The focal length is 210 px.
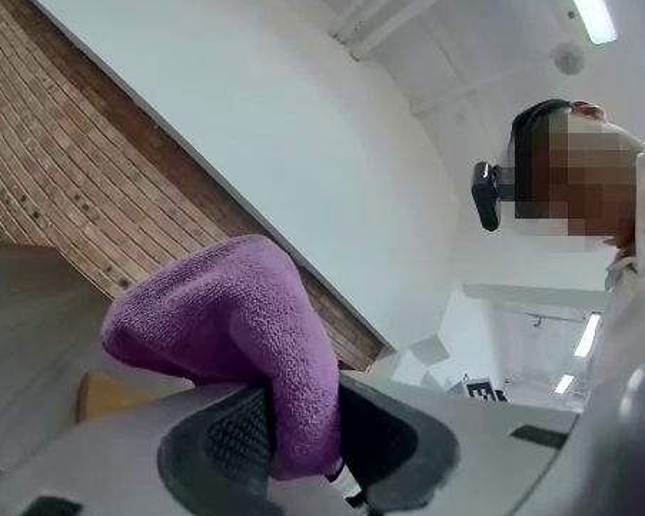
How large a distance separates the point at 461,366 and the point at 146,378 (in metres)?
2.790

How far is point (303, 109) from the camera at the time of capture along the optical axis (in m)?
0.985

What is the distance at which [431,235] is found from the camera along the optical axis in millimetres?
1647

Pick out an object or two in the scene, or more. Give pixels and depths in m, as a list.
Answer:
- cloth [233,333]: 0.082 m

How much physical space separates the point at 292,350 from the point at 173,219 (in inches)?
37.38

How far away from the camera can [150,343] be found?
7.1 centimetres

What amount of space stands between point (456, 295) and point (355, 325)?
819 mm

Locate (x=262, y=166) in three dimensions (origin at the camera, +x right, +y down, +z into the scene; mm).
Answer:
(-252, -397, 870)

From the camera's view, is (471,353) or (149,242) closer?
(149,242)

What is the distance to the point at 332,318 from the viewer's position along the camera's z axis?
125.6 cm

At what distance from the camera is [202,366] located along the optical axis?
84 mm

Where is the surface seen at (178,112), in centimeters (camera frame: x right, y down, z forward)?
(-55.4, -59.0, 65.6)

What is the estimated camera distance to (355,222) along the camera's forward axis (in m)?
1.172

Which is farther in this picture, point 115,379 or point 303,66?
point 303,66

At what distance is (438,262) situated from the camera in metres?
1.709

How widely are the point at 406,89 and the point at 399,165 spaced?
75.9 cm

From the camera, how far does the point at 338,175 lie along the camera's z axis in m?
1.106

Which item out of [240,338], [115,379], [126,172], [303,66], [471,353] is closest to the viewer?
[240,338]
